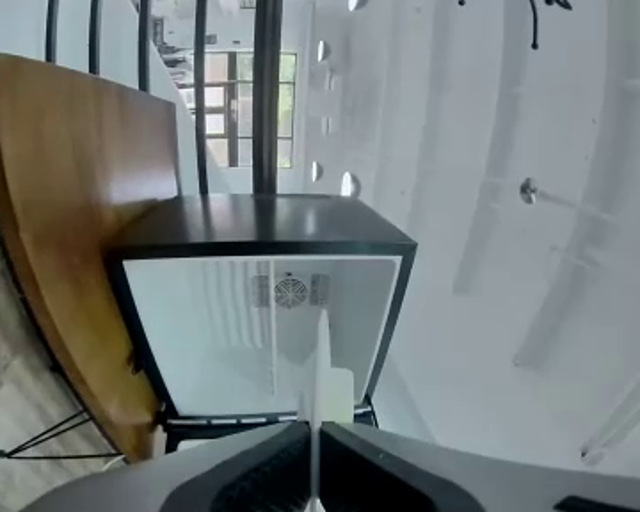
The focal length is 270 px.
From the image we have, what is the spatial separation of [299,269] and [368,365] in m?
0.32

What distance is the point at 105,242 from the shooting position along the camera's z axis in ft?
1.41

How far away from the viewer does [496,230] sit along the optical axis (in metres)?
3.36

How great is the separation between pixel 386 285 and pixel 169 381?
1.810ft

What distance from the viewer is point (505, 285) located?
10.370 ft

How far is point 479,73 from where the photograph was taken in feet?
10.88

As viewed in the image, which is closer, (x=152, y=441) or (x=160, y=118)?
(x=152, y=441)

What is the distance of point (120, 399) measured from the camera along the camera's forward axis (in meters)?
0.41

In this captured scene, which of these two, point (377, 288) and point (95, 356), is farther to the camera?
point (377, 288)

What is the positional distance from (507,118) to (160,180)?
409.3 cm

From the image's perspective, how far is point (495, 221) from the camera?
3.38 m

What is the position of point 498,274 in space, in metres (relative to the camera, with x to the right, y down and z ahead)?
(2.438, 0.196, 3.300)

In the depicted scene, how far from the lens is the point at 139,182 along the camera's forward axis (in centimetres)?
57.7

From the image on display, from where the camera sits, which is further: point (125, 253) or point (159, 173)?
point (159, 173)

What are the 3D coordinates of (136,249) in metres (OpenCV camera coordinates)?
(-0.318, -0.019, 0.413)

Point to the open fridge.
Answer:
(249,324)

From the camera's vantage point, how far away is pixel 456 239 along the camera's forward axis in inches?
161.54

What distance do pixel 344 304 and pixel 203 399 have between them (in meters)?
0.45
